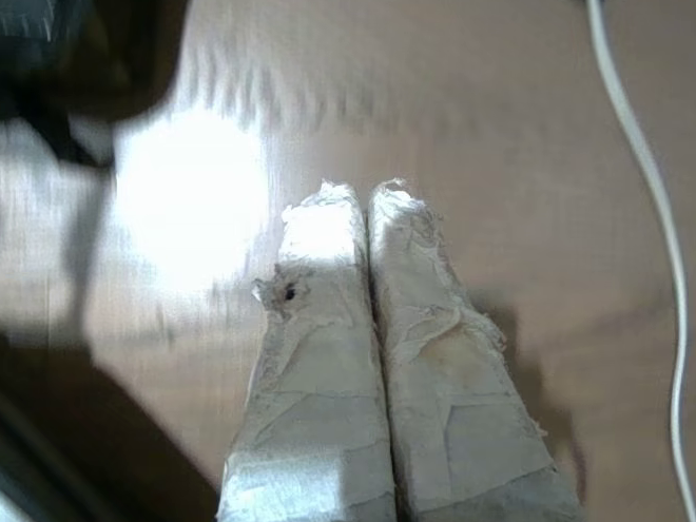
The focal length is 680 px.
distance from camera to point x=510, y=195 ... 62 centimeters
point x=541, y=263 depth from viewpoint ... 62 centimeters
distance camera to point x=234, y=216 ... 60 centimeters
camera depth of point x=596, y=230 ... 62 centimeters
